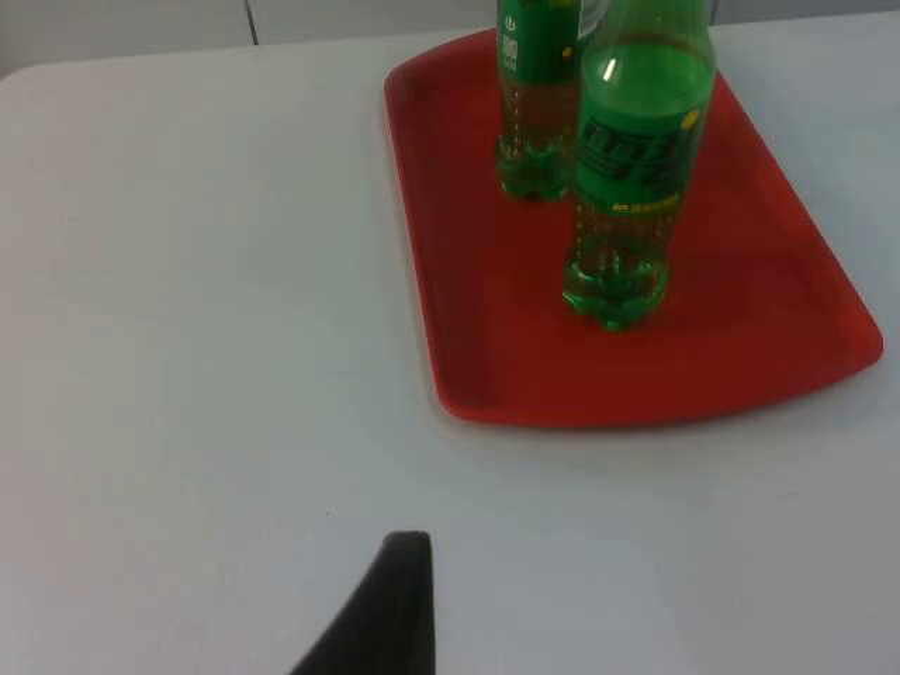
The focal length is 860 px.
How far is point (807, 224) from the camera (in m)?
0.56
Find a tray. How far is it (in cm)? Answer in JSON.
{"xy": [764, 322], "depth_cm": 51.5}
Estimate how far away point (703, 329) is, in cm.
51.3
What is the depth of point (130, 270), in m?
0.56
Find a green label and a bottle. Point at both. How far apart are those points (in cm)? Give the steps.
Green label: pixel (536, 28), depth ~ 48.6 cm
Bottle: pixel (648, 63), depth ~ 38.8 cm
Gap across the image ~ 6.7 cm
Depth gap = 48.6 - 38.8 = 9.8 cm
Total distance = sqrt(gap across the image**2 + depth gap**2) = sqrt(6.7**2 + 9.8**2) = 11.9 cm
